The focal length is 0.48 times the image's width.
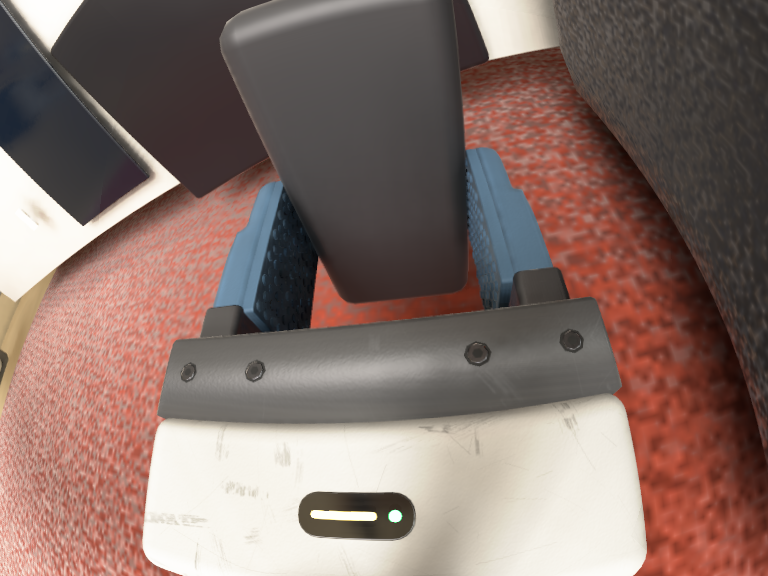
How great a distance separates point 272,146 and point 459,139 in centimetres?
5.4

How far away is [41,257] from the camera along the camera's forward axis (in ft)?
1.37

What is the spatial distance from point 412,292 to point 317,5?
4.59 inches

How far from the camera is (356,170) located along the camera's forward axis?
10.4cm

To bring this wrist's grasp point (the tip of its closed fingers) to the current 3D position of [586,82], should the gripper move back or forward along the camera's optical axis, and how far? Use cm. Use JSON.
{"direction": "forward", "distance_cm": 4.5}

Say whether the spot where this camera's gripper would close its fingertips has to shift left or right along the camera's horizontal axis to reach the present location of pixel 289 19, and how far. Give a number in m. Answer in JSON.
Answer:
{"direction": "left", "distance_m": 0.021}

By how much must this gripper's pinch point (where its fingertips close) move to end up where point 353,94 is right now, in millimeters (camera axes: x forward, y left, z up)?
(-44, 7, 19)

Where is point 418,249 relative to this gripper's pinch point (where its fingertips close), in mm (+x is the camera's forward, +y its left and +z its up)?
(6, -13, -16)

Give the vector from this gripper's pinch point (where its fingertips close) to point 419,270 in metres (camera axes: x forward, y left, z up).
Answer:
(0.016, -0.014, -0.023)

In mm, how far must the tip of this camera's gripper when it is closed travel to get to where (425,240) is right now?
20

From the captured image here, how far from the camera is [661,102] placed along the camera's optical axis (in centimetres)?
10.4

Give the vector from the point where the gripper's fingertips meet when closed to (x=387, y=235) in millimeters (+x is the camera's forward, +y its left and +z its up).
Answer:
(0, -2, -12)

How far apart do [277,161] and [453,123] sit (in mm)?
52

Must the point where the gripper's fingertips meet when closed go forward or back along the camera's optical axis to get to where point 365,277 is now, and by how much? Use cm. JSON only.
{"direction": "forward", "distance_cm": 2.0}

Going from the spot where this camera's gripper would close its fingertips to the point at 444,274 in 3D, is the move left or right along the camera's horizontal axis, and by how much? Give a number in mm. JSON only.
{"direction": "right", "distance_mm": 25}

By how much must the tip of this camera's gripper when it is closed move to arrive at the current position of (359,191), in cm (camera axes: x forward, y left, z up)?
(-1.7, 0.7, 0.0)

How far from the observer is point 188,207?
0.43m

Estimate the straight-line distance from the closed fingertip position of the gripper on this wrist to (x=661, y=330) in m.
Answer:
0.16

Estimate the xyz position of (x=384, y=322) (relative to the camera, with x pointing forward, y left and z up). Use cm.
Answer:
(7.0, 0.0, -0.7)

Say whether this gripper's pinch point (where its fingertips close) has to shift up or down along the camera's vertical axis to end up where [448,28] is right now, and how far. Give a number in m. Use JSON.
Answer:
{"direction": "up", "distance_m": 0.031}
